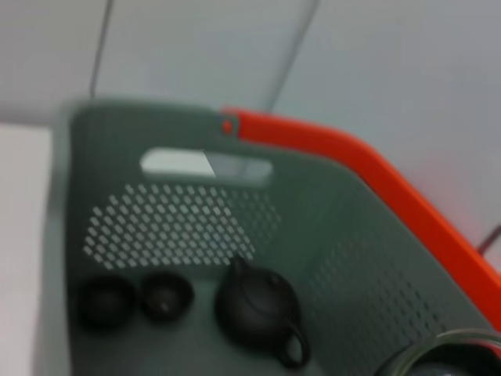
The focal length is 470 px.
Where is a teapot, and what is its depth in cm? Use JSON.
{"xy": [258, 312], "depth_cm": 40.5}
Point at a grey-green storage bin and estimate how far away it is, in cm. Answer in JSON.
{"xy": [300, 199], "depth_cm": 42.5}
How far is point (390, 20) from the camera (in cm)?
45.8
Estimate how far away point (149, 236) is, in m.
0.399
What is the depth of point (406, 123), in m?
0.420
